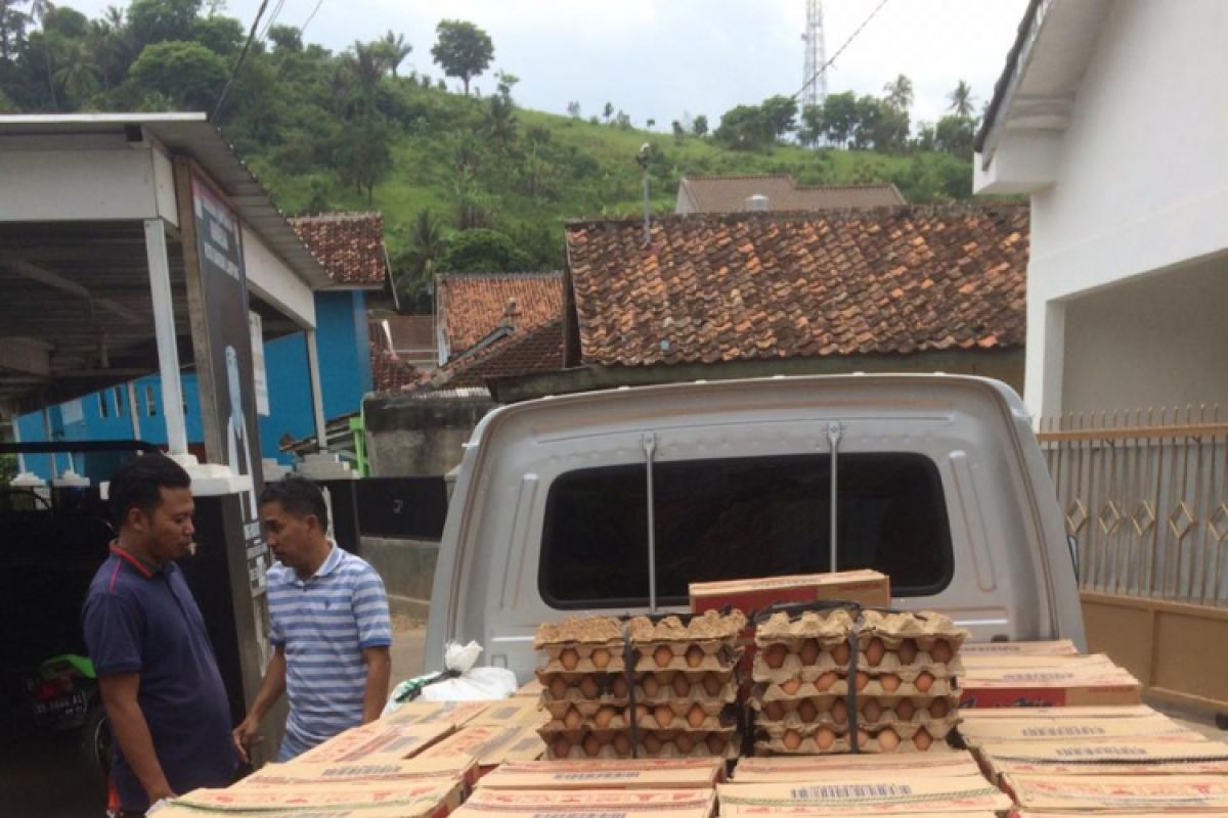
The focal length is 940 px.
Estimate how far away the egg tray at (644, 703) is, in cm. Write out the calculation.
Edges: (545, 707), (733, 705)
Physical size ~ 38.4 cm
Size in pixels = sqrt((733 - 545)**2 + (707 - 705)**2) = 188 px
Depth = focal length * physical size / size in pixels = 940 * 38.4 / 188 = 192.0 cm
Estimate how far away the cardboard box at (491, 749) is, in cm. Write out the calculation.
Edges: (424, 751), (544, 751)
Physical size ~ 26.2 cm
Size in pixels = 544 - 424 = 120 px
Depth = focal length * physical size / size in pixels = 940 * 26.2 / 120 = 205.2 cm
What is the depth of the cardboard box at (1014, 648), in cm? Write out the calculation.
Edges: (963, 648), (1076, 647)
Physical size ~ 29.9 cm
Size in pixels = sqrt((1076 - 963)**2 + (648 - 647)**2) = 113 px
Depth = focal length * physical size / size in pixels = 940 * 29.9 / 113 = 248.7 cm
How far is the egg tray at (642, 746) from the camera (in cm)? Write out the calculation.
Edges: (545, 743), (739, 746)
Physical size ~ 39.4 cm
Size in pixels = sqrt((739 - 545)**2 + (746 - 743)**2) = 194 px
Depth = focal length * physical size / size in pixels = 940 * 39.4 / 194 = 190.9 cm
